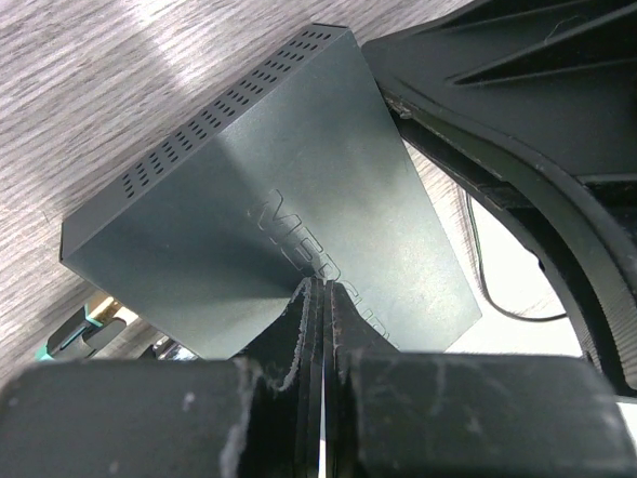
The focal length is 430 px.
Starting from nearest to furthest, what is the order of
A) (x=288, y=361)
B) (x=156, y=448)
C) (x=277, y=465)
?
(x=156, y=448), (x=277, y=465), (x=288, y=361)

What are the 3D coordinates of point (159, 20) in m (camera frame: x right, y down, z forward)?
(-0.044, -0.060, 0.116)

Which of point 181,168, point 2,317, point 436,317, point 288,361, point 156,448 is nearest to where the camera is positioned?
point 156,448

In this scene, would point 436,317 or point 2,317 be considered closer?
point 2,317

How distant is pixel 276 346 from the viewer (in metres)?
0.086

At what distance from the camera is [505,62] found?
0.107 metres

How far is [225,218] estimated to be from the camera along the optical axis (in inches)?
4.88

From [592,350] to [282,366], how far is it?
0.083 m

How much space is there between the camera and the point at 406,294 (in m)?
0.178

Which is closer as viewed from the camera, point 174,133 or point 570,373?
point 570,373

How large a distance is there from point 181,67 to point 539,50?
0.319ft

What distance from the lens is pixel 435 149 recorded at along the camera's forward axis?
13.4cm

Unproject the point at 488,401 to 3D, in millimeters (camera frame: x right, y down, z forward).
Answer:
(13, 12, 32)

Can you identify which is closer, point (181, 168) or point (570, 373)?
point (570, 373)

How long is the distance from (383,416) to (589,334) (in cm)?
9.7

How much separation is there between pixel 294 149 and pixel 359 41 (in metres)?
0.052

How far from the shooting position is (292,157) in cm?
12.5

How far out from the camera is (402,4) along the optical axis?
146 millimetres

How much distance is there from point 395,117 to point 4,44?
0.109 metres

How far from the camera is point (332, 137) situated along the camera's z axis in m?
0.128

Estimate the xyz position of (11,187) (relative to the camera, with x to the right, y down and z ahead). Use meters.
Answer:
(-0.085, -0.014, 0.118)

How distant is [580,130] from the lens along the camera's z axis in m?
0.098

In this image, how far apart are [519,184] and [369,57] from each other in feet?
0.214
